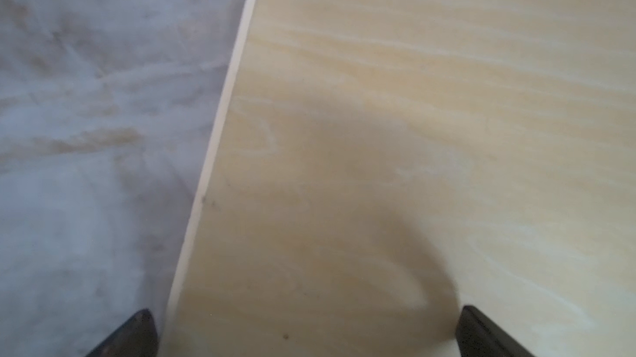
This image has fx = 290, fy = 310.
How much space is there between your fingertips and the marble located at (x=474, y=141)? The marble located at (x=474, y=141) is 3.1in away.
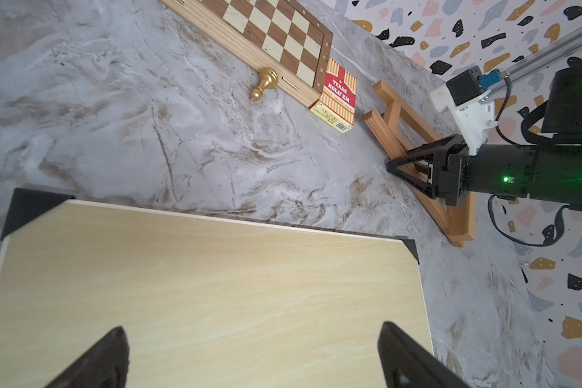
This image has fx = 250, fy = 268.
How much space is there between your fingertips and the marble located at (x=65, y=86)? The marble located at (x=65, y=86) is 9.1in away.
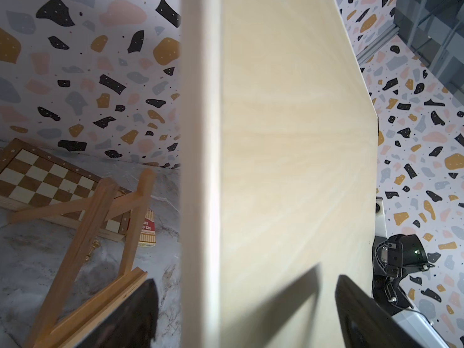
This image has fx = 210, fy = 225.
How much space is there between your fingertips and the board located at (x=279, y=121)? The board located at (x=279, y=121) is 2.8in away.
